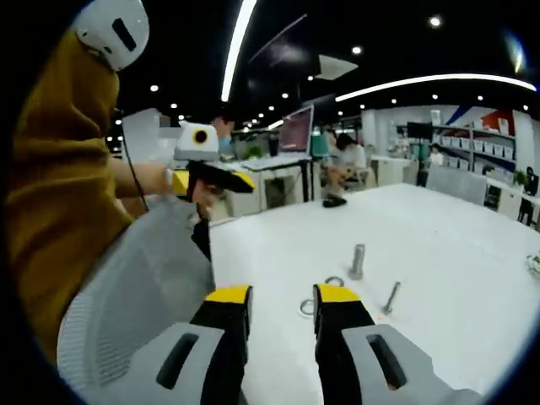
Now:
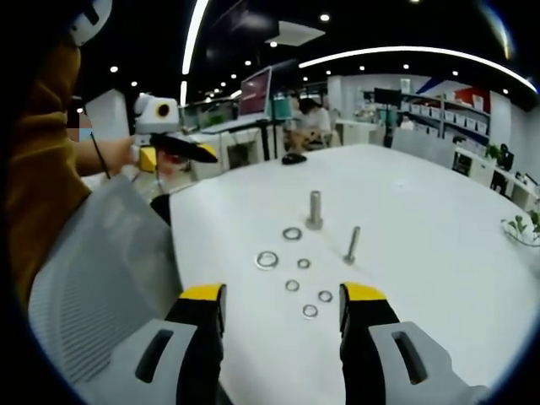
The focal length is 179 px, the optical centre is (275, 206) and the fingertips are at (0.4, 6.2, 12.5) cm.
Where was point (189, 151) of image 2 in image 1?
[225, 180]
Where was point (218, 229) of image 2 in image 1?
[260, 270]
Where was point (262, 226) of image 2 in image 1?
[303, 272]
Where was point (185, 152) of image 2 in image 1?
[221, 181]
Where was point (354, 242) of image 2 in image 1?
[394, 295]
